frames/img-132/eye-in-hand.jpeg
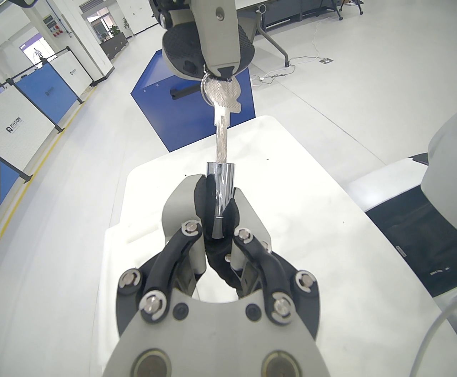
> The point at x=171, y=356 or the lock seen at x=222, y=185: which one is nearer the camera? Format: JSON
{"answer": "point at x=171, y=356"}
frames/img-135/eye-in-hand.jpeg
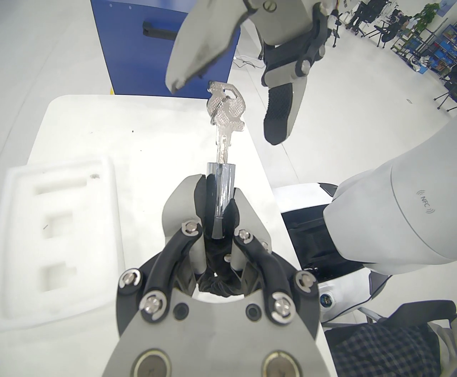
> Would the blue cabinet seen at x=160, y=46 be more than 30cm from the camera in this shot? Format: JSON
{"answer": true}
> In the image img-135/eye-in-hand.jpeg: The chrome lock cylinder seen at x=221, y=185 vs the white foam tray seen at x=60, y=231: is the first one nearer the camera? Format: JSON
{"answer": true}
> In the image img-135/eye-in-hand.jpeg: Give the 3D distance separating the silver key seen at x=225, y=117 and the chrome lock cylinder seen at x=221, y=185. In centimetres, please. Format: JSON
{"answer_cm": 4.4}
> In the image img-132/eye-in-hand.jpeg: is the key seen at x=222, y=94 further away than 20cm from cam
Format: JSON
{"answer": false}
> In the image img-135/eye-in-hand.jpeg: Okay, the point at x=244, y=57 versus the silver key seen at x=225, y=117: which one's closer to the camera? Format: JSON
{"answer": "silver key seen at x=225, y=117"}
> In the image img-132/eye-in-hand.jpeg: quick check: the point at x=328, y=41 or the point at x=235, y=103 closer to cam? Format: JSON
{"answer": "point at x=235, y=103"}
